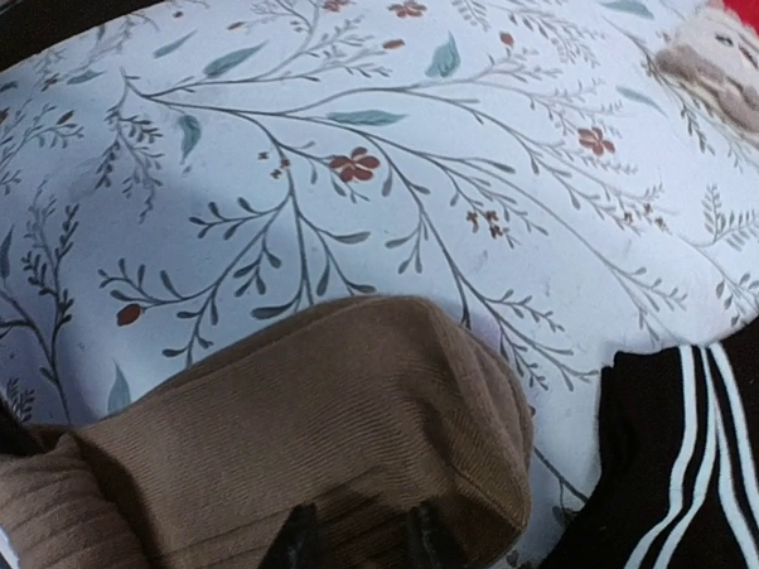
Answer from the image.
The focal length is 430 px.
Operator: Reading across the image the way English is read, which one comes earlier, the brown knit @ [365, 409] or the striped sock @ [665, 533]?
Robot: the brown knit
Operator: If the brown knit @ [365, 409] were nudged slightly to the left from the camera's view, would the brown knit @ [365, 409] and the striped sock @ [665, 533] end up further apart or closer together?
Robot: further apart
